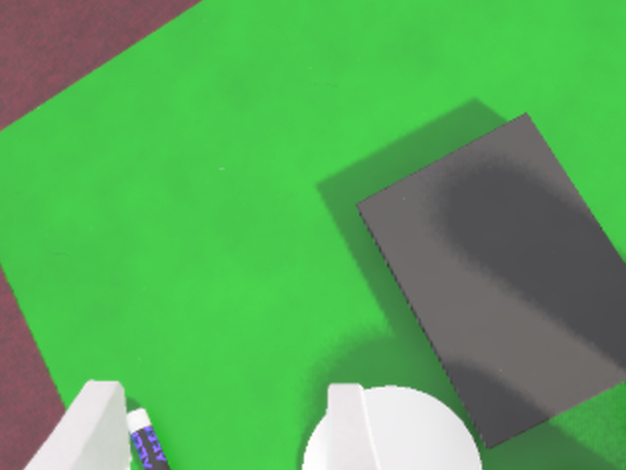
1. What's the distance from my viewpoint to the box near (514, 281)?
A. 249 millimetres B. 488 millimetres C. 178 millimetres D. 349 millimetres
D. 349 millimetres
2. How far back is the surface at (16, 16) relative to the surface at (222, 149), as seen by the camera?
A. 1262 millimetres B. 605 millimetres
A. 1262 millimetres
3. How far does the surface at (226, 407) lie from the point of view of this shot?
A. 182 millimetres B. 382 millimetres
B. 382 millimetres
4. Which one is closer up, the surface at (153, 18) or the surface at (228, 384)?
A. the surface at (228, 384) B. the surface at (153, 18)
A. the surface at (228, 384)
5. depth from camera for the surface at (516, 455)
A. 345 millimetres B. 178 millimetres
A. 345 millimetres
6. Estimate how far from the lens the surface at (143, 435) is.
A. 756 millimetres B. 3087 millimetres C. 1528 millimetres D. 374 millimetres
D. 374 millimetres
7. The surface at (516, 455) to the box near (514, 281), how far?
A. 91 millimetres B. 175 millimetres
A. 91 millimetres
